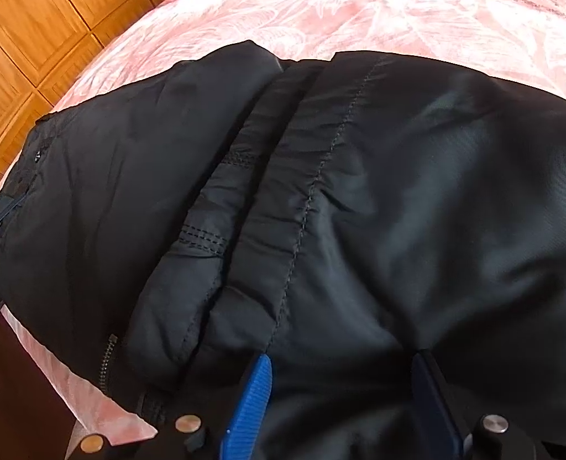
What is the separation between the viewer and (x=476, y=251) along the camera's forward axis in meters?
0.099

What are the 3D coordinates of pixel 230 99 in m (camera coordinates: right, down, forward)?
(-0.034, -0.080, 0.196)

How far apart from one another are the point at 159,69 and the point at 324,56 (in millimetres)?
209

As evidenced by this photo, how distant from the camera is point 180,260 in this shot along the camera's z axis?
136 millimetres

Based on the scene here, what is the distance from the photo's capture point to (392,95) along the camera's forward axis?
0.428 ft

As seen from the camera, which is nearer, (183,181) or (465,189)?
(465,189)

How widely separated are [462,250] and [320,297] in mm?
52

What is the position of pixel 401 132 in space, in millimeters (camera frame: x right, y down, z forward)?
(44, -39, 122)

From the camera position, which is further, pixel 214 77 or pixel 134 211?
pixel 214 77

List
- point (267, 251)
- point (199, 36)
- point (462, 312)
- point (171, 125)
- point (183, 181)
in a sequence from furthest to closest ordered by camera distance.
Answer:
point (199, 36) > point (171, 125) > point (183, 181) > point (267, 251) > point (462, 312)

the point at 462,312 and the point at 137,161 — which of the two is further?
the point at 137,161

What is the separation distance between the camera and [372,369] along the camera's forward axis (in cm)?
10.7

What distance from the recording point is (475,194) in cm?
10.6

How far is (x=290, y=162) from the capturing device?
0.134m

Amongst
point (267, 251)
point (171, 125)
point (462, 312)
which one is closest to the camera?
point (462, 312)

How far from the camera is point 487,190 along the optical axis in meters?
0.105

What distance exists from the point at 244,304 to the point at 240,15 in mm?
392

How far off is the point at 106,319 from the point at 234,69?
6.63 inches

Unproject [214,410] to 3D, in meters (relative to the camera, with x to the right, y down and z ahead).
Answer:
(-0.020, 0.046, 0.079)

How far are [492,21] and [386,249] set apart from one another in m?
0.291

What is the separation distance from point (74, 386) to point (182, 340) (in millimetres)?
138

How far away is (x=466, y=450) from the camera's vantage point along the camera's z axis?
55mm

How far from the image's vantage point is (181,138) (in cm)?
19.1
